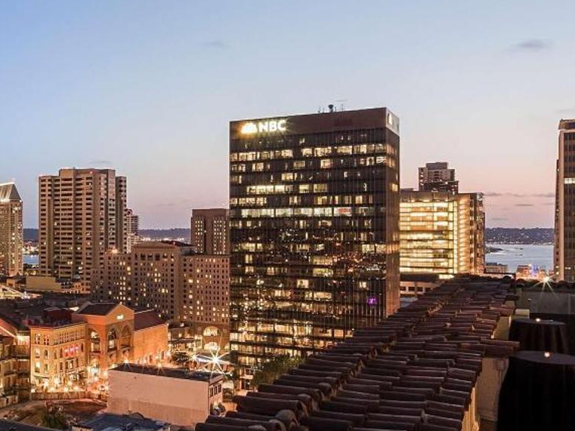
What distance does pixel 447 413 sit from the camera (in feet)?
16.8

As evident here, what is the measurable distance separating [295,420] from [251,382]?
69.5 m

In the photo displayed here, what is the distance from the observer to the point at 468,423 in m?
6.55

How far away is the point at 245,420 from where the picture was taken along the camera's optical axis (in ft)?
15.8

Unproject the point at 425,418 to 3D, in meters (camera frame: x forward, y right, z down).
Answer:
(4.87, 1.11, 1.61)

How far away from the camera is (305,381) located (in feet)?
19.6

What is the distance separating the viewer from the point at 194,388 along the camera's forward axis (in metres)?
61.7

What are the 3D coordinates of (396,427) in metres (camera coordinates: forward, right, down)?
(4.68, 0.84, 1.61)

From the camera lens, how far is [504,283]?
15.7 metres

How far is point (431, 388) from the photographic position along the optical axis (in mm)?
5735

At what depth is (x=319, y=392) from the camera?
18.3ft

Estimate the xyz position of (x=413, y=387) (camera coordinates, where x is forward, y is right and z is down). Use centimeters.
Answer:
(578, 121, 162)

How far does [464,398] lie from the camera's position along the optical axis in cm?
552
